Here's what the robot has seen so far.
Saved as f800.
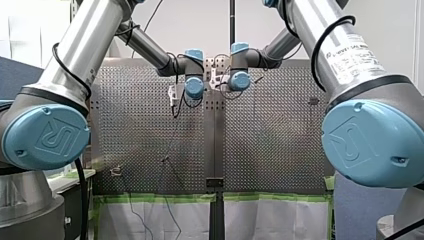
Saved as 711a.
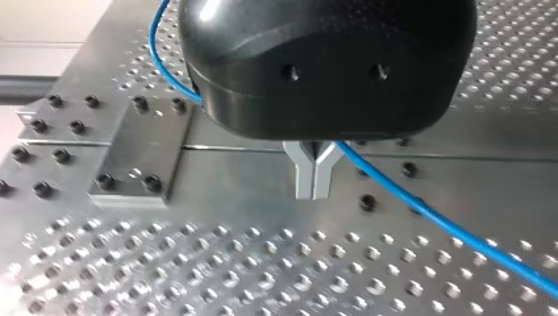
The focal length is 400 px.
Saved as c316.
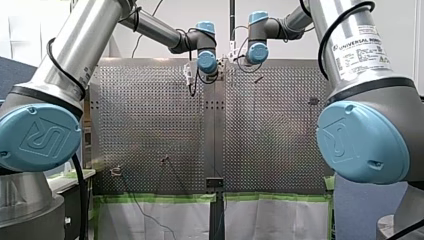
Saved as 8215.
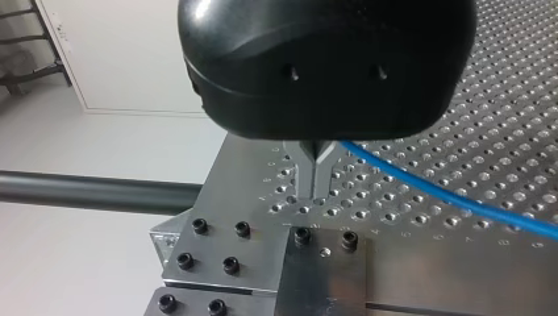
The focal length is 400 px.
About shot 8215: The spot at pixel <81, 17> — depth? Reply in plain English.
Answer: That's 56.4 in.
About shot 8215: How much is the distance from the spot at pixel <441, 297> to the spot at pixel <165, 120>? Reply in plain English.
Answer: It comes to 61.2 in.
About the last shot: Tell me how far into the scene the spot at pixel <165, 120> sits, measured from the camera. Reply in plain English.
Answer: Approximately 64.8 in.
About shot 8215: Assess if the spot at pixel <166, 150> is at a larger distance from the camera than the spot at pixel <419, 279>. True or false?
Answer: true
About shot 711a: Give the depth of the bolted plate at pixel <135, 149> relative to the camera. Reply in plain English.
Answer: The camera is 11.2 in from the bolted plate at pixel <135, 149>.
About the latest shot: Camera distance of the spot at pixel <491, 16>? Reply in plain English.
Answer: Looks like 21.4 in.
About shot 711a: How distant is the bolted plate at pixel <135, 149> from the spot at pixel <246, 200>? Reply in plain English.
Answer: It comes to 3.6 in.
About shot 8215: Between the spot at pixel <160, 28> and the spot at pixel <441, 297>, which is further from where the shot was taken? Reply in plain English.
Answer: My answer is the spot at pixel <160, 28>.
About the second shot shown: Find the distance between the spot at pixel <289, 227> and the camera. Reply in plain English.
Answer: 9.7 in or so.
